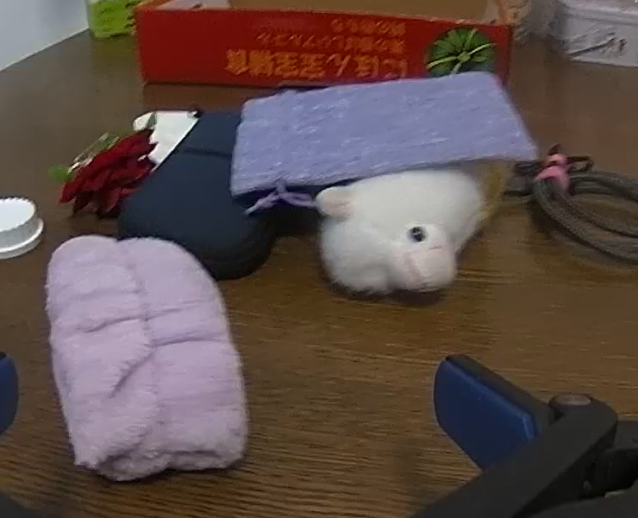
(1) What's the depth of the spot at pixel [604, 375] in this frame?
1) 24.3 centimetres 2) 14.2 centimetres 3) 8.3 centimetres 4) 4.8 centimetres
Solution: 1
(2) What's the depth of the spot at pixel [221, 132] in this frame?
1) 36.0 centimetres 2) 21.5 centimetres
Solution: 1
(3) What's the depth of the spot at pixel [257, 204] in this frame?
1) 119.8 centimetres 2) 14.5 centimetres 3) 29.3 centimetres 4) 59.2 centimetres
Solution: 3
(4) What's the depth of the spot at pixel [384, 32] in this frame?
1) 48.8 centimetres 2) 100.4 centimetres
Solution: 1
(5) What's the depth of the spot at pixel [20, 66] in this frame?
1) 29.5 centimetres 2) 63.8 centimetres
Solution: 2
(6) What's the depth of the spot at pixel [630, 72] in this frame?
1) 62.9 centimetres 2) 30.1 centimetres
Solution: 1
